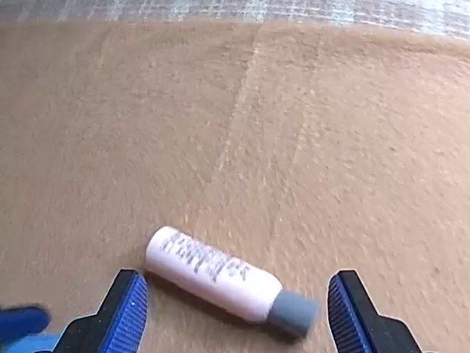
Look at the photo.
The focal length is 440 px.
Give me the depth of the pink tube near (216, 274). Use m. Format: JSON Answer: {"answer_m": 0.158}
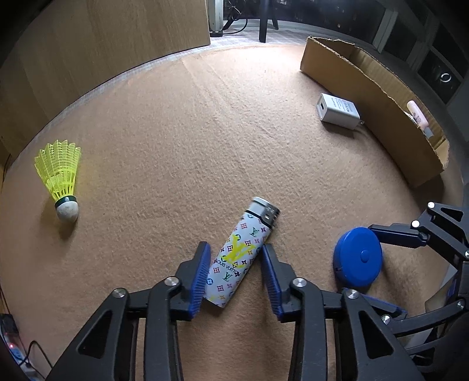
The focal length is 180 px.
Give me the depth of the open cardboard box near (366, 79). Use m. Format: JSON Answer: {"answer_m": 0.135}
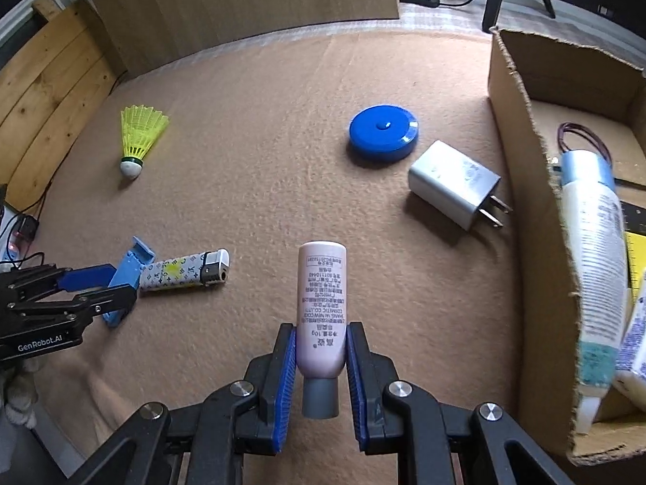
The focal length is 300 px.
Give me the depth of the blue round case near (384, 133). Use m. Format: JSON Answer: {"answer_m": 0.189}
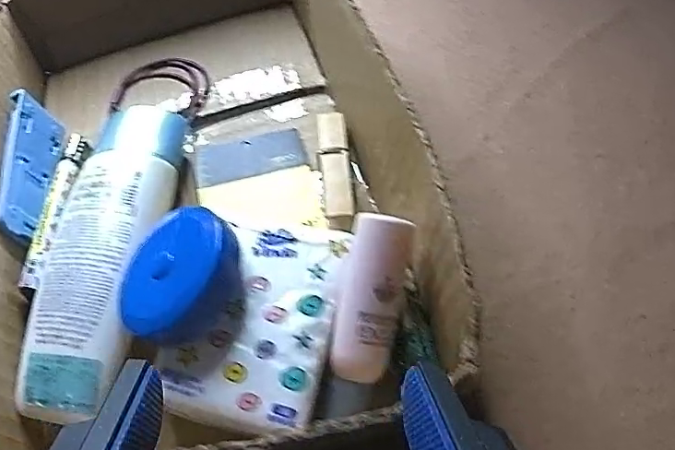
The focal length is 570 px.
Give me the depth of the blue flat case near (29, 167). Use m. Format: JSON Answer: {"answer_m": 0.244}
